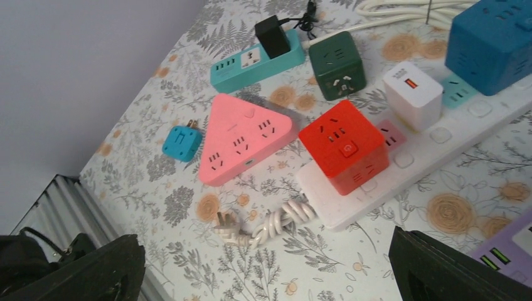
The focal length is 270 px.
**Question:** Listing them right to left as the camera sees them, which should I name first, the white adapter at (x=414, y=92) or the dark green cube at (x=333, y=53)?
**Answer:** The white adapter

**Question:** With the origin at the dark green cube at (x=333, y=53) and x increasing to the right in the image, is the white adapter at (x=414, y=92)'s x coordinate positive or negative?
**Answer:** Positive

